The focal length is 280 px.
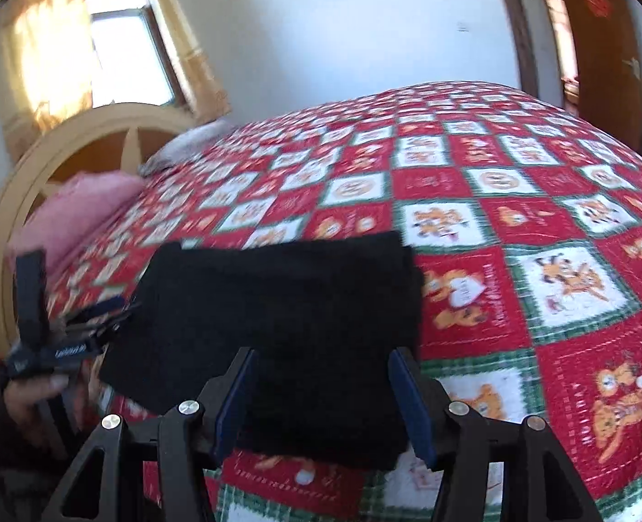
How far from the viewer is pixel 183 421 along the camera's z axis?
0.063 m

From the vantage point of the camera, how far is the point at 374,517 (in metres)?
0.093

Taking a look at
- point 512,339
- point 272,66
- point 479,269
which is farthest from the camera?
point 272,66

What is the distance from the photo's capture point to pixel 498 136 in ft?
1.365

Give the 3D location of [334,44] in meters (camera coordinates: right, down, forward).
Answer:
(0.104, -1.784, 1.798)

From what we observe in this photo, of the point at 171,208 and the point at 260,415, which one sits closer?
the point at 260,415

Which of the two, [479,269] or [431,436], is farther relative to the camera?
[479,269]

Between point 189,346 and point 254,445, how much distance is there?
9.3 cm

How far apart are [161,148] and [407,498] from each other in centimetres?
172.6

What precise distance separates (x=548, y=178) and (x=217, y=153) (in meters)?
1.052

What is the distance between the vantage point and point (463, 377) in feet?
0.438

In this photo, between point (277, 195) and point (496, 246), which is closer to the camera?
point (496, 246)

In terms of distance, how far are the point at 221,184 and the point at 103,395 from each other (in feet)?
1.633

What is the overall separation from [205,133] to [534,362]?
1639 millimetres

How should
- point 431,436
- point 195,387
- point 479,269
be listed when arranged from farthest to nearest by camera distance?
point 479,269 > point 195,387 > point 431,436

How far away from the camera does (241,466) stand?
0.139 m

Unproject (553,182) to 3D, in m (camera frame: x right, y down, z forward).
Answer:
(0.298, -0.108, 0.259)

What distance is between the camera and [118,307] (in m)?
0.287

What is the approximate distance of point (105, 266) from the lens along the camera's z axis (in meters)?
0.455

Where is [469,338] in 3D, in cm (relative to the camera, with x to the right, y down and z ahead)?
(9.2, 4.6, 15.1)

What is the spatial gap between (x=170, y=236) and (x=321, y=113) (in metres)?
0.846

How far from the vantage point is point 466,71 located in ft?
5.491

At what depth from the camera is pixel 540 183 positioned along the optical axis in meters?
0.265
